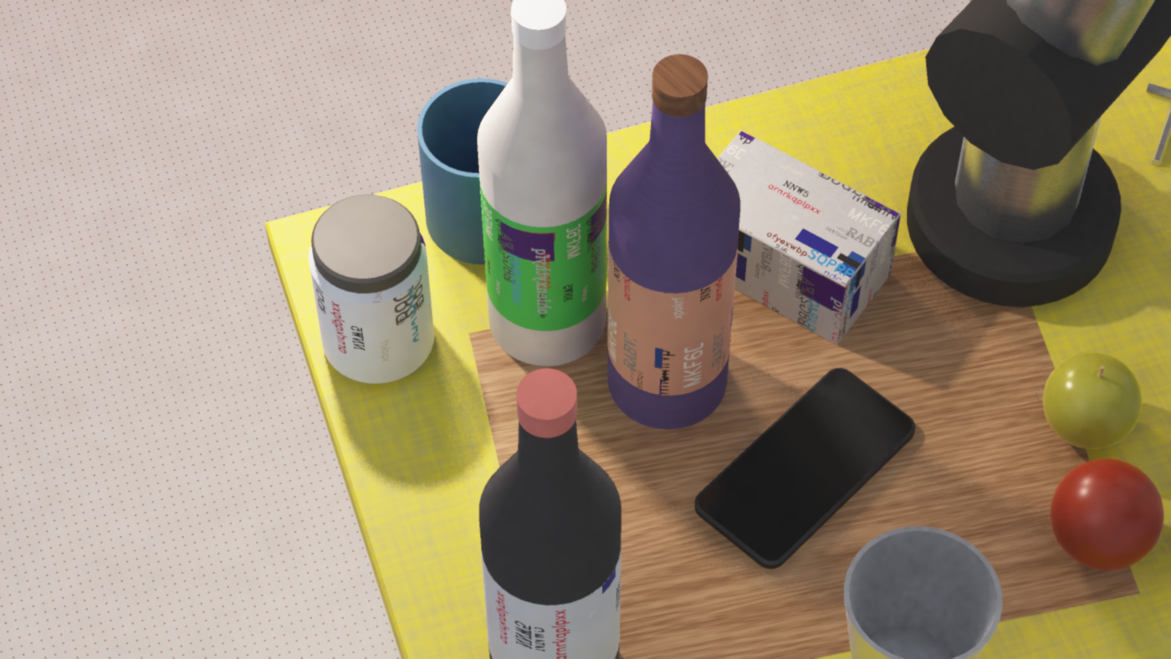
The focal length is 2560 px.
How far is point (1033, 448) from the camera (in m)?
1.60
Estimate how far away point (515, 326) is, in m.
1.60
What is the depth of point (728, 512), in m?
1.56
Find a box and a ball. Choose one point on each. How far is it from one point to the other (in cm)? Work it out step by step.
Box: at (807, 239), depth ≈ 160.5 cm
Ball: at (1107, 514), depth ≈ 150.0 cm
Offset across the image ≈ 23.4 cm
Depth offset = 160.5 - 150.0 = 10.5 cm
Straight-line distance = √(offset across the image² + depth offset²) = √(23.4² + 10.5²) = 25.6 cm
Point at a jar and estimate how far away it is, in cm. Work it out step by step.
Pixel: (371, 288)
Opposite edges: (314, 295), (429, 282)
Apparent span = √((429 - 314)² + (295 - 282)²) = 116 px
Real span ≈ 7.0 cm
Distance = focal length × real span / apparent span = 2560 × 7.0 / 116 = 154.5 cm
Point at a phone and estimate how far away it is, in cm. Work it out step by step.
Pixel: (804, 467)
Opposite edges: (768, 429), (842, 505)
Apparent span = √((842 - 768)² + (505 - 429)²) = 106 px
Real span ≈ 6.8 cm
Distance = focal length × real span / apparent span = 2560 × 6.8 / 106 = 164.2 cm
